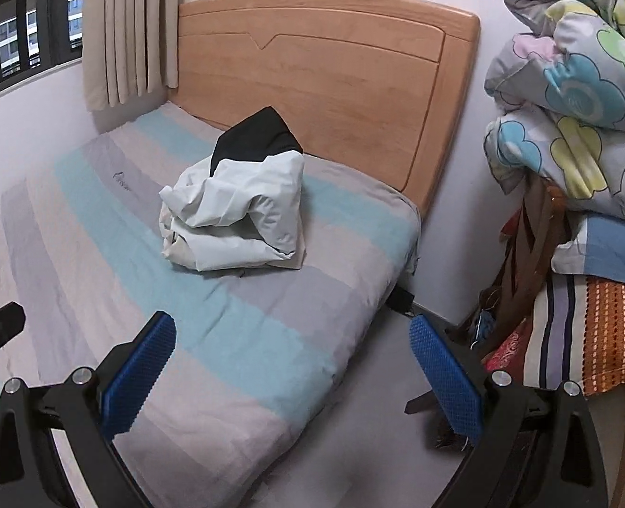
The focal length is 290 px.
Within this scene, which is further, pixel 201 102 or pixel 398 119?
pixel 201 102

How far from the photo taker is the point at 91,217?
0.693 m

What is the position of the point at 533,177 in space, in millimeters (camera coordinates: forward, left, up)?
(428, -434, 139)

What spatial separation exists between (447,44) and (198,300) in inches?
32.70

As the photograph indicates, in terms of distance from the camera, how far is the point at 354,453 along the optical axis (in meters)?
0.796

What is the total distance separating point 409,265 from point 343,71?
619mm

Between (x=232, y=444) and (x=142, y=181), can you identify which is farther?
(x=142, y=181)

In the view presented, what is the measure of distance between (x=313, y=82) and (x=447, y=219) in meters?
0.615

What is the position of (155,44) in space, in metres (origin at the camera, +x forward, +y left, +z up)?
(0.920, 0.709, 0.953)

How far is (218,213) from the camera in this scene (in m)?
0.483

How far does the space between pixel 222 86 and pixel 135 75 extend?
0.449m

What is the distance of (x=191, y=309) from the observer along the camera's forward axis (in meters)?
0.516

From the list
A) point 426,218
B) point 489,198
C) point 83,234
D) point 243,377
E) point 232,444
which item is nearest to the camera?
point 232,444

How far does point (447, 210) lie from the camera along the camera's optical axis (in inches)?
33.69

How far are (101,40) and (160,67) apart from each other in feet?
1.273

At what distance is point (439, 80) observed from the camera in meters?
0.594

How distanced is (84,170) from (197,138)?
0.496 m

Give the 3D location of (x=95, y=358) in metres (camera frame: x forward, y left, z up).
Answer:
(0.407, 0.402, -0.205)

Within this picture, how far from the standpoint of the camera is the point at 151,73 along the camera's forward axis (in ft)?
3.298

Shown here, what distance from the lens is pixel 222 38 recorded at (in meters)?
0.862

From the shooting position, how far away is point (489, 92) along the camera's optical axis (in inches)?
16.80

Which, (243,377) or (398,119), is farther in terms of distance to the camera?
(398,119)

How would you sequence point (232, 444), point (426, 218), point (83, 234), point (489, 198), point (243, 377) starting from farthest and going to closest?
point (426, 218)
point (489, 198)
point (83, 234)
point (243, 377)
point (232, 444)
